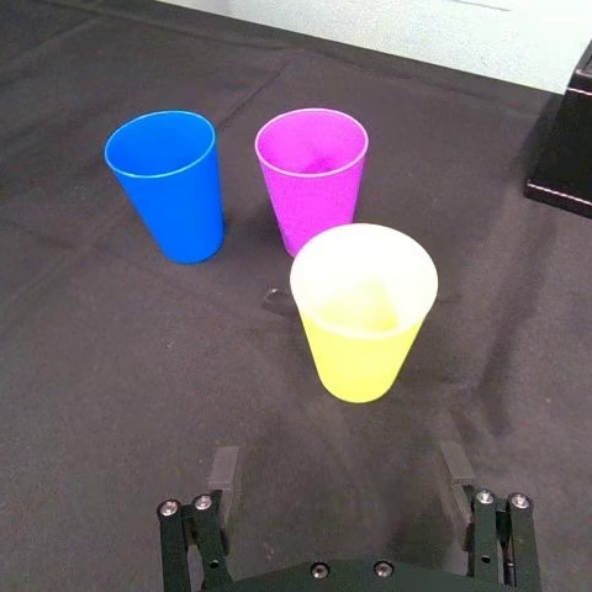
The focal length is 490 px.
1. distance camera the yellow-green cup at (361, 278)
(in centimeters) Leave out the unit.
25.0
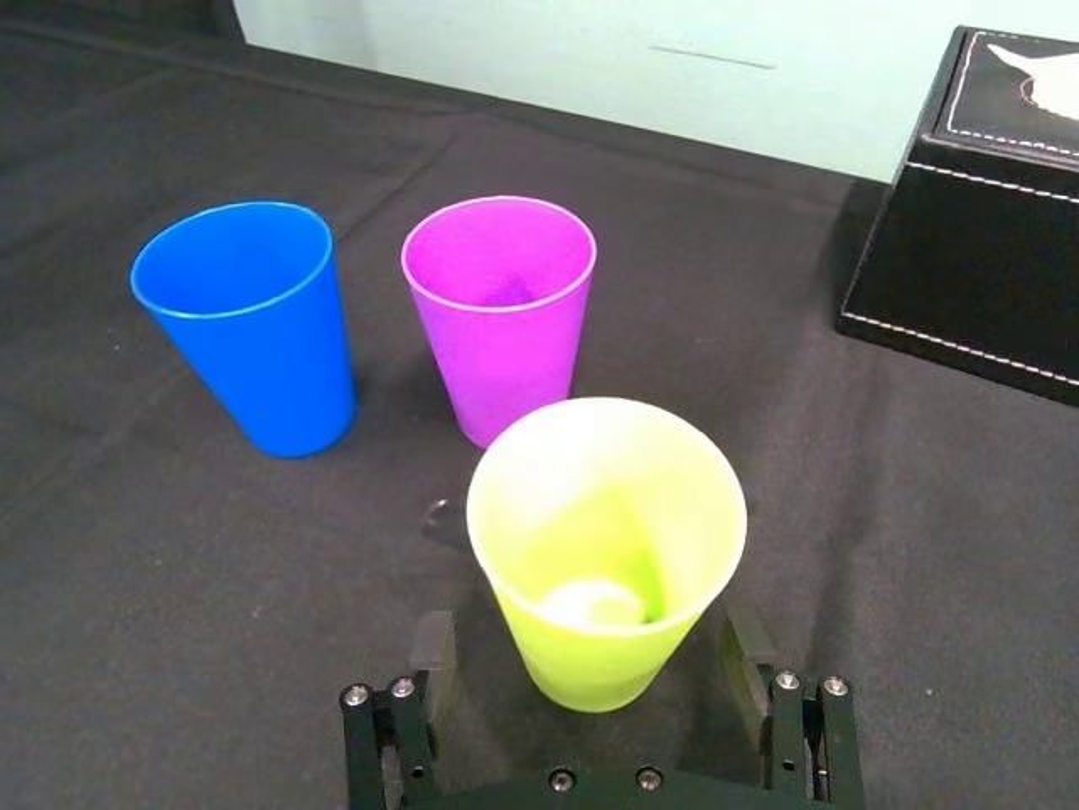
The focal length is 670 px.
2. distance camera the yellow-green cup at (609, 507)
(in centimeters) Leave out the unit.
19.6
